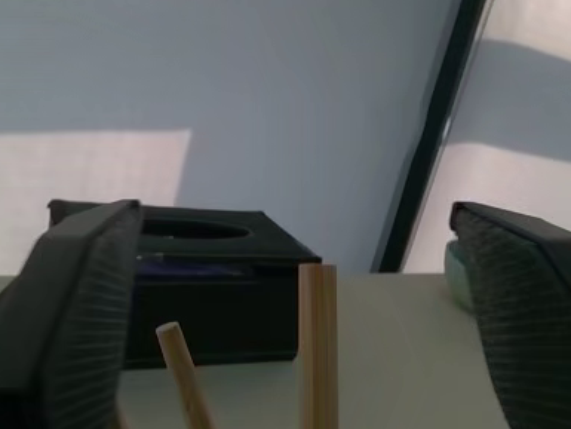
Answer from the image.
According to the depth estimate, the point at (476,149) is 42.0 in from the camera.
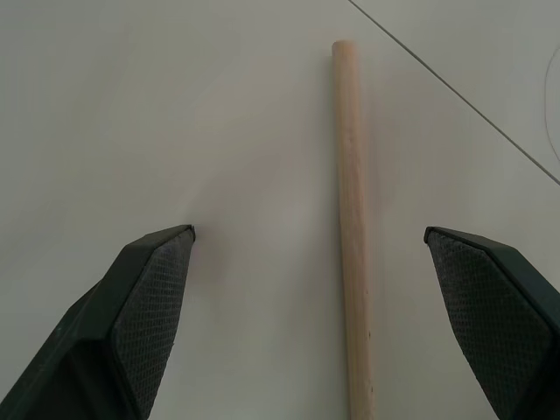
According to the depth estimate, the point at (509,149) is 6.0 in from the camera.
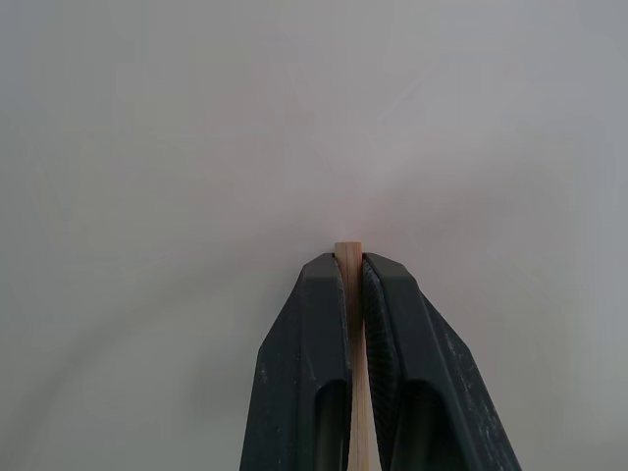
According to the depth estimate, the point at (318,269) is 3.3 in from the camera.
